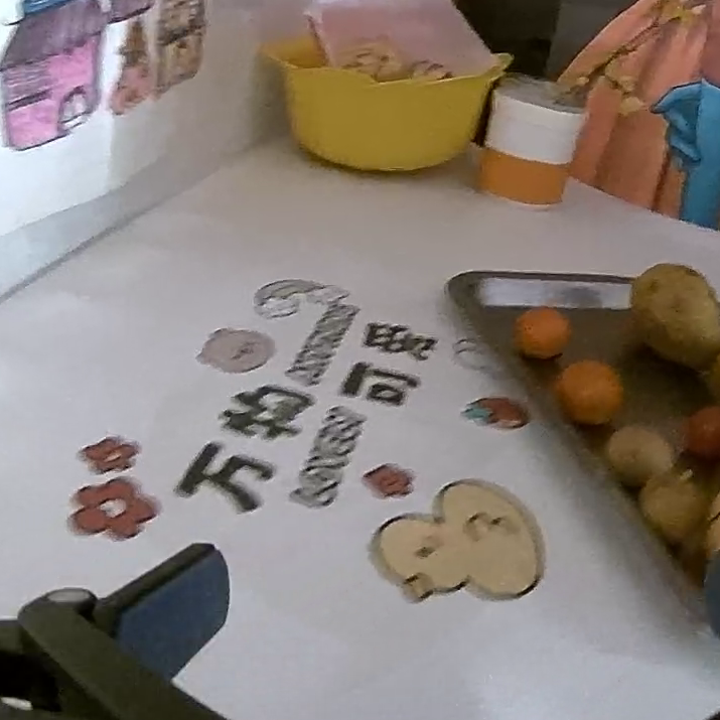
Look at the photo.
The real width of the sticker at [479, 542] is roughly 64 mm.
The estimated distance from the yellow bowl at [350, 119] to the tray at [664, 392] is 342 mm.
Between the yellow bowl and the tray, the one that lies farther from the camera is the yellow bowl.
